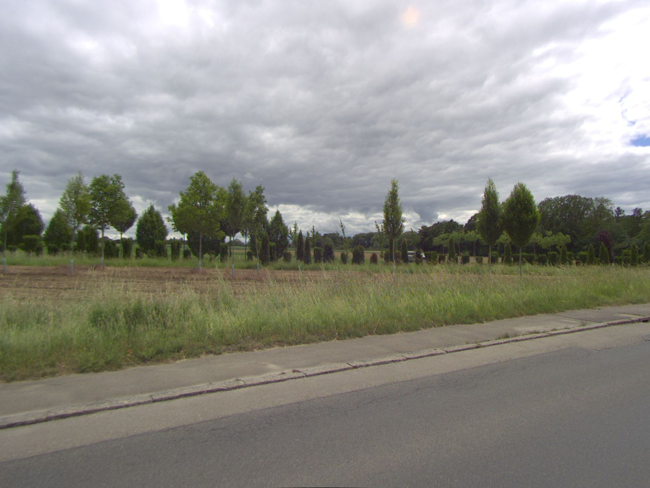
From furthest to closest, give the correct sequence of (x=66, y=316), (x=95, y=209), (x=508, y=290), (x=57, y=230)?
(x=57, y=230)
(x=95, y=209)
(x=508, y=290)
(x=66, y=316)

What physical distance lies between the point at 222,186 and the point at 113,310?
57.0ft

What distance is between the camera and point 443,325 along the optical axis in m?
7.97

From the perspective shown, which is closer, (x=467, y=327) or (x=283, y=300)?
(x=467, y=327)

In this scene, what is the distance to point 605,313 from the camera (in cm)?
946

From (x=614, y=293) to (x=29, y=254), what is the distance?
122 feet

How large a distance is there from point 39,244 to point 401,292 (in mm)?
42171

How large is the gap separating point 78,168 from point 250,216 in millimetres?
8758

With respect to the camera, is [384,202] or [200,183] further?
[200,183]

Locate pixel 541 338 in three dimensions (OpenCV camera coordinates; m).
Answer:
(3.87, 1.62, 7.15)

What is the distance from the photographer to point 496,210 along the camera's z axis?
22720mm

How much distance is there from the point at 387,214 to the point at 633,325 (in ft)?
40.8

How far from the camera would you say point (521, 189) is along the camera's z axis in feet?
74.3

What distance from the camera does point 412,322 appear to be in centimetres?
780

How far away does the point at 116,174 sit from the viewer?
2277 centimetres

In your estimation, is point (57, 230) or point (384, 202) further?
point (57, 230)

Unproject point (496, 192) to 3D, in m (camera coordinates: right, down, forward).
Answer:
(9.75, -2.80, 22.77)

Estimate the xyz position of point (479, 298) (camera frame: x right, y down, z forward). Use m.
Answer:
(3.71, 1.26, 9.57)

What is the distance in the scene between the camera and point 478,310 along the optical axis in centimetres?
898

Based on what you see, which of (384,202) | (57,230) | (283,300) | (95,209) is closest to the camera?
(283,300)

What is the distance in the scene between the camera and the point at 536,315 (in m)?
9.23

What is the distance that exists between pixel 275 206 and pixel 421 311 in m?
34.3

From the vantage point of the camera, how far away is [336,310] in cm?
733
